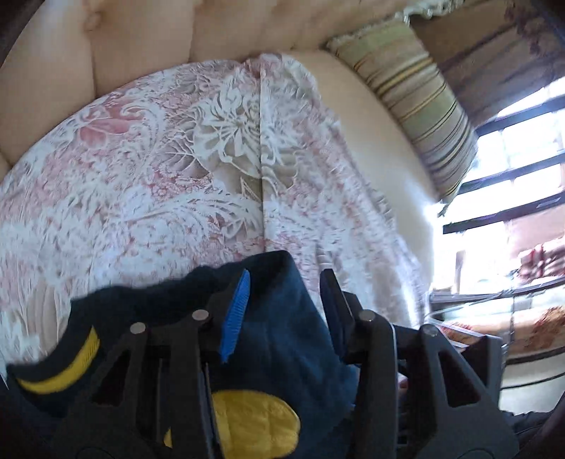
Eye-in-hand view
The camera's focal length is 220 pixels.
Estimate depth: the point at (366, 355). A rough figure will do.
6 cm
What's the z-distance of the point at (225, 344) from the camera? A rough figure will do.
7 cm
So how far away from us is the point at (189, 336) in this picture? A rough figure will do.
7 cm
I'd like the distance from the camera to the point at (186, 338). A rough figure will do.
6 cm
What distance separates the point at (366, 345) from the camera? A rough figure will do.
6 cm
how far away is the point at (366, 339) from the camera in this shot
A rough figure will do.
7 cm
